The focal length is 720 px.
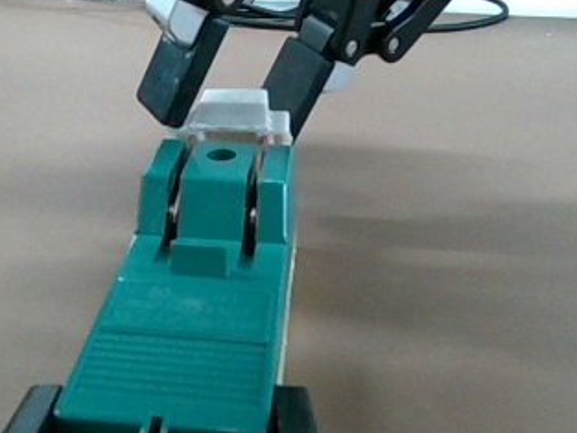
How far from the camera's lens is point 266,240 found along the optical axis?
0.642ft

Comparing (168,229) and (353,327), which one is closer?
(168,229)

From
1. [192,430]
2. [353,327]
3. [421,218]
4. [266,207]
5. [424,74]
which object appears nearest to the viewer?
[192,430]

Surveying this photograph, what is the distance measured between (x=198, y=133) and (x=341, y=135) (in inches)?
5.71

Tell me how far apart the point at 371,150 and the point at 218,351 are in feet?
0.66

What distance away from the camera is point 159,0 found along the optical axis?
0.709 ft

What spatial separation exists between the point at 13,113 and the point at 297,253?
7.92 inches

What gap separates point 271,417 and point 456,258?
0.13 metres

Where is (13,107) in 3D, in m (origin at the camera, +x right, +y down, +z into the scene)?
(-0.150, -0.059, 0.375)

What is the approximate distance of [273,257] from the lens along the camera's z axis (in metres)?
0.19

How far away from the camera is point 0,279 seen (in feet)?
0.76

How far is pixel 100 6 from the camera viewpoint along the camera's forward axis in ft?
1.98

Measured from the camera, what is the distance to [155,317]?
16.6 cm

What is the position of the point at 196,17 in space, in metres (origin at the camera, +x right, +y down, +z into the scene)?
(-0.029, -0.062, 0.217)

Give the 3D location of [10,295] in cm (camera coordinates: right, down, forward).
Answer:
(-9.0, 2.6, 22.5)

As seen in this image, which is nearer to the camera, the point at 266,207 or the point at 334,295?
the point at 266,207

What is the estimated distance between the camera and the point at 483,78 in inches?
17.51

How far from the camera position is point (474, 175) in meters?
0.32

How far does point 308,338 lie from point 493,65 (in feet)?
1.03

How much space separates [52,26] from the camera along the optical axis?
534 mm

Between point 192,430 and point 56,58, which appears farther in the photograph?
point 56,58

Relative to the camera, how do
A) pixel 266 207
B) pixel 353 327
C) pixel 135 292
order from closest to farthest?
pixel 135 292 < pixel 266 207 < pixel 353 327

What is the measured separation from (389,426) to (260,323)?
0.147ft
